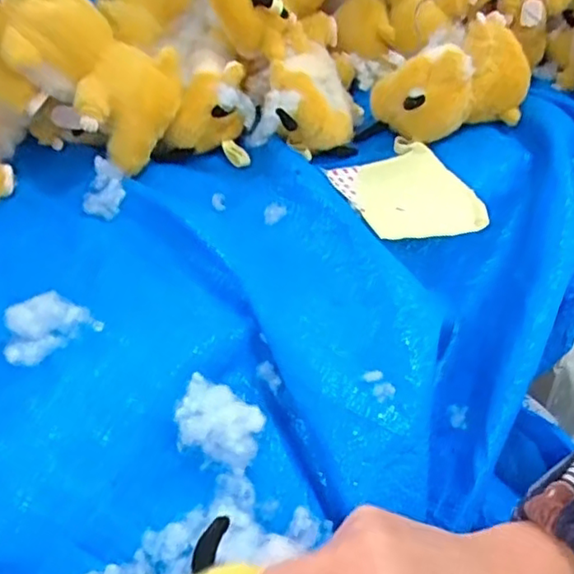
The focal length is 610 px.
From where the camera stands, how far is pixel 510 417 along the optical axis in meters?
0.39

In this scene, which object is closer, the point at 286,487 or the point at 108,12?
the point at 286,487

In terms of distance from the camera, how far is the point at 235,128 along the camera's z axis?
0.55 m

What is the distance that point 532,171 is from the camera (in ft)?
1.69

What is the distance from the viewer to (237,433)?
34.4cm

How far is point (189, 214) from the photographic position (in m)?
0.46

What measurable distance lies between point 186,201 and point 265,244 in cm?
6.8

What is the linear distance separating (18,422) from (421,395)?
0.23m

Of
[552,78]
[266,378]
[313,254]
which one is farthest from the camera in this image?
[552,78]

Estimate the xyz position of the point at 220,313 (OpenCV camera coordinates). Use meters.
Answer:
(-0.042, 0.018, 0.400)

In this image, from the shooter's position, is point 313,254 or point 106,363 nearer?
point 106,363

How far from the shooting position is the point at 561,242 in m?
0.46

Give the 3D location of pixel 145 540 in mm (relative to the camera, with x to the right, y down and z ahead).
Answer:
(-76, 137, 328)

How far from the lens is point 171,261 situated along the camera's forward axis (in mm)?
443

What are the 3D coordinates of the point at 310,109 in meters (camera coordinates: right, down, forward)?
(0.021, -0.141, 0.502)

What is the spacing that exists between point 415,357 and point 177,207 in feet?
0.68

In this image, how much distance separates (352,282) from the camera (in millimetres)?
411

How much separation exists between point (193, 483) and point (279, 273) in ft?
0.51

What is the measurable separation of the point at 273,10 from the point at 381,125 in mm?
130

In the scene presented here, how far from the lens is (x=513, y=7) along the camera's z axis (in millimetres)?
599

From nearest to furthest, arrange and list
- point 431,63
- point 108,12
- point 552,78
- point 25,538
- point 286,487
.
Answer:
point 25,538
point 286,487
point 431,63
point 108,12
point 552,78

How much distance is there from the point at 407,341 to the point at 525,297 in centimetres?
13.3

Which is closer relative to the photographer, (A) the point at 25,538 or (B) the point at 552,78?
(A) the point at 25,538
